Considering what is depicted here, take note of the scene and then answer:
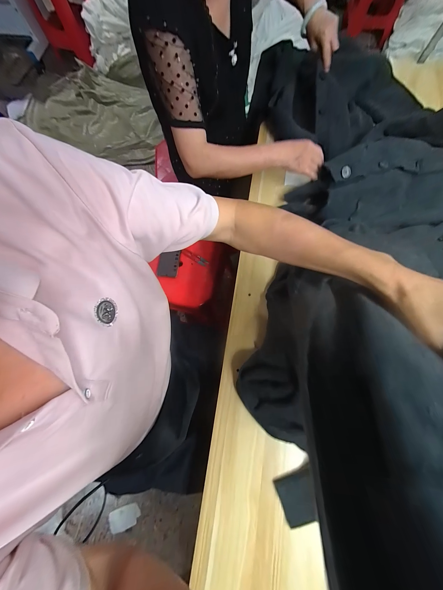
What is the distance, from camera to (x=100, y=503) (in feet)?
1.337

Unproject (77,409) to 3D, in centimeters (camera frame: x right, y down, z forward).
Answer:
(-15.5, 12.4, 21.9)

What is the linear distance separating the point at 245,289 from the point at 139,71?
201.4 cm

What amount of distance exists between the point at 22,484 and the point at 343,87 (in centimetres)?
101.7

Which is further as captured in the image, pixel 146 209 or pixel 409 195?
pixel 409 195

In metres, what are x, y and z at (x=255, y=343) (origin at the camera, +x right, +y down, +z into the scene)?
(0.079, 0.113, 0.472)

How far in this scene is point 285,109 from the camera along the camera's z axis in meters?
0.563

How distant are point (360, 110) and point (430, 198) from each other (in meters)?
0.337

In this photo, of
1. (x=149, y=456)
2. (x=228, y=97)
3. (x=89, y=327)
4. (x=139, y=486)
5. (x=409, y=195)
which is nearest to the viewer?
(x=89, y=327)

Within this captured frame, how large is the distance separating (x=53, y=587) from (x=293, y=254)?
41.9cm

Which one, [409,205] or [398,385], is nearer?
[398,385]

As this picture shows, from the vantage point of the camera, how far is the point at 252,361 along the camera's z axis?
17.68 inches

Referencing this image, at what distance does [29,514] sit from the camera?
181mm

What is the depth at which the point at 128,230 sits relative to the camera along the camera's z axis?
23.7 centimetres

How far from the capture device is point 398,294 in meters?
0.234

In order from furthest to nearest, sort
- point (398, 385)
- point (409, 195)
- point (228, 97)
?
point (228, 97), point (409, 195), point (398, 385)

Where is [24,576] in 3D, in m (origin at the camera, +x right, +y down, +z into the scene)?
(-0.163, 0.234, 0.168)

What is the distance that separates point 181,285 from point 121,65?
2.074 metres

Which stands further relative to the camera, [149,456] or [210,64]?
[210,64]

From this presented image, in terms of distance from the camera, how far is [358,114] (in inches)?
23.28

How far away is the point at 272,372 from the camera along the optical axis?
416 mm

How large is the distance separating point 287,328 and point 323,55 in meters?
0.725

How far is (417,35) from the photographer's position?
139.6cm
